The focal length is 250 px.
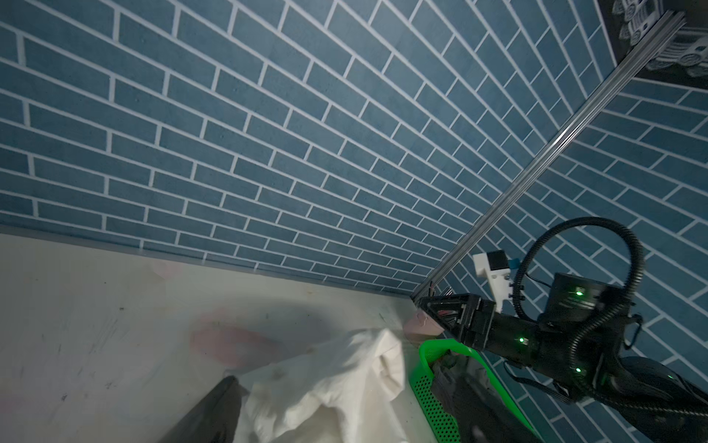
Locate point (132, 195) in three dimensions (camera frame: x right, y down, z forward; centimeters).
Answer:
(-40.2, -8.3, 47.0)

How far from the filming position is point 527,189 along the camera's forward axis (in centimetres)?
76.5

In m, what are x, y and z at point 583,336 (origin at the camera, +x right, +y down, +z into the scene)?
(0.265, 0.096, 0.273)

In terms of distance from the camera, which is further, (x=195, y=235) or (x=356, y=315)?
(x=356, y=315)

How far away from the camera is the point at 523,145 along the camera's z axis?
27.30 inches

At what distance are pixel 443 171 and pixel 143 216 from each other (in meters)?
0.701

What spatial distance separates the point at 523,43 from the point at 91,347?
0.927 meters

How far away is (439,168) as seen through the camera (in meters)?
0.653

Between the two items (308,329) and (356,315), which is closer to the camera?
(308,329)

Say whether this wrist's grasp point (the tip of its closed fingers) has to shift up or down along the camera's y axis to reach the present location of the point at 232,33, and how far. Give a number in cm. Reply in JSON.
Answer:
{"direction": "up", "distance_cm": 34.4}

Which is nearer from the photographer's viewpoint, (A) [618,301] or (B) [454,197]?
(A) [618,301]

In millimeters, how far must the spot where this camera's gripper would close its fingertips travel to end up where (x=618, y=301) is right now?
331

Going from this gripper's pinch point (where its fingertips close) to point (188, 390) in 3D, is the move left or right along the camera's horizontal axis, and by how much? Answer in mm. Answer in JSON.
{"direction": "left", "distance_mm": 247}

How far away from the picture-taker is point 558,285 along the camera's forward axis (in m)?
0.294

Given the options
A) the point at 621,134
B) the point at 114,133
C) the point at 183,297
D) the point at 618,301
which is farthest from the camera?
the point at 621,134

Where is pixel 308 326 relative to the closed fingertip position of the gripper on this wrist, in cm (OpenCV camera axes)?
(-8.6, 14.4, 51.6)

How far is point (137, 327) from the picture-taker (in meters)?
0.419

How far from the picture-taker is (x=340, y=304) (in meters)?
0.729

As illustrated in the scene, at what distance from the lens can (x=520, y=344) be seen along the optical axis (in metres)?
0.306

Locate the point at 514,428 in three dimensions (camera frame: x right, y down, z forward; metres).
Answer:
(0.045, 0.046, 0.065)

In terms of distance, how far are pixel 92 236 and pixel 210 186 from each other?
0.809ft

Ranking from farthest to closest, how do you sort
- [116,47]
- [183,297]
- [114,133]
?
1. [183,297]
2. [114,133]
3. [116,47]

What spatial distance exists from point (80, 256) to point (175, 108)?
1.015 feet

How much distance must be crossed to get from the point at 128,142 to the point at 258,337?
1.326ft

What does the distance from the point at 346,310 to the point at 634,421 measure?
562 millimetres

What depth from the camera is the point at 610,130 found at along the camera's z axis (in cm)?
63.1

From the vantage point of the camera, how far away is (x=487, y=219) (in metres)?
0.828
